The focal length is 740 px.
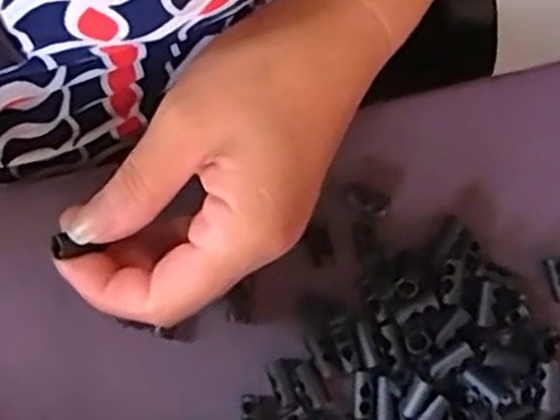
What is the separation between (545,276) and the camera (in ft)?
0.995

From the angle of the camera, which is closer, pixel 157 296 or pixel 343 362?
pixel 157 296

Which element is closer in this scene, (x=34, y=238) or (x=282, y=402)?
(x=282, y=402)

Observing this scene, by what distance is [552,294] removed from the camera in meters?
0.302

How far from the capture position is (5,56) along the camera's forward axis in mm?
234

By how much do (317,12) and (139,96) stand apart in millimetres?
97

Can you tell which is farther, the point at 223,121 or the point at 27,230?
the point at 27,230

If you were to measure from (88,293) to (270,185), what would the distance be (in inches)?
2.88

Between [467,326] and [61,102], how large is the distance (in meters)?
0.181

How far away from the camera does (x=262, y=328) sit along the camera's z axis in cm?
30.4

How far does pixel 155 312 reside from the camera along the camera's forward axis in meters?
0.248

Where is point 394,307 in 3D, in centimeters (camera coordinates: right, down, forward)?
(4.6, 3.9, 29.6)

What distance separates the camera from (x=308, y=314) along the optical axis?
0.307m

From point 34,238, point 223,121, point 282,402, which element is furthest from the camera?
point 34,238

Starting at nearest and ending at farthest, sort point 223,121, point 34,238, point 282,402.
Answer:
1. point 223,121
2. point 282,402
3. point 34,238

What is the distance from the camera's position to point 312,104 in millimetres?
242

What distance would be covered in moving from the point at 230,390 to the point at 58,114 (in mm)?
129

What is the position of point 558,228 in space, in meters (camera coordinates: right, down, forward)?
(0.118, 0.008, 0.307)

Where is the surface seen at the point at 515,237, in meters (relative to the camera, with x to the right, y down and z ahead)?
(0.099, 0.011, 0.308)

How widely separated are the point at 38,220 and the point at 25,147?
0.034 meters

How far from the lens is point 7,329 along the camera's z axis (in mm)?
314

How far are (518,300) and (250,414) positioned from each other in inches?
4.53

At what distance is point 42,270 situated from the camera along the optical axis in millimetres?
322
